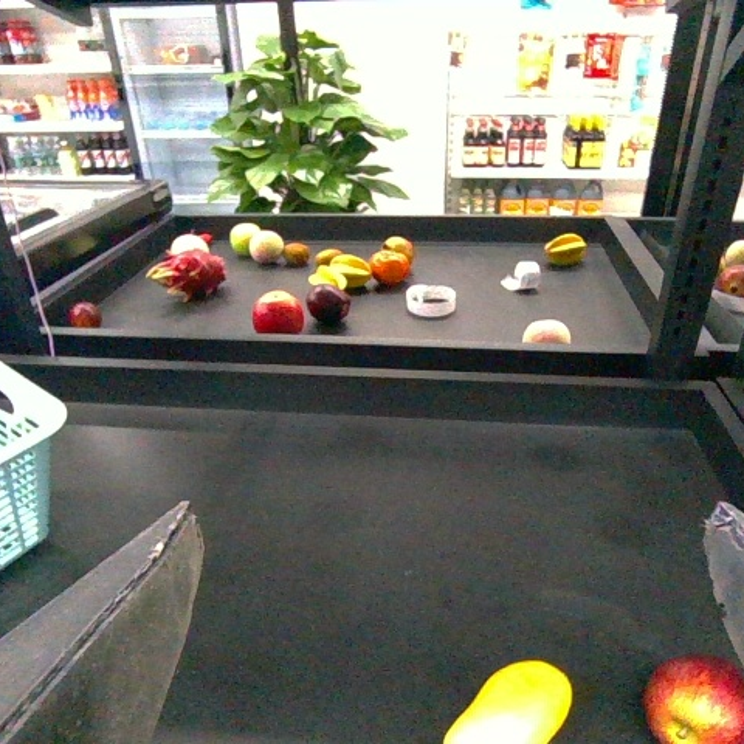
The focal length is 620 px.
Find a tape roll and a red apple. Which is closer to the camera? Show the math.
Tape roll: pixel (428, 301), depth ≈ 121.8 cm
Red apple: pixel (276, 313), depth ≈ 110.1 cm
Compare the depths: 110.1 < 121.8
Closer: red apple
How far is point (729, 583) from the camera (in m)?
0.094
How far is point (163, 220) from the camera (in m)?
1.528
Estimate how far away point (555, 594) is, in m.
0.635
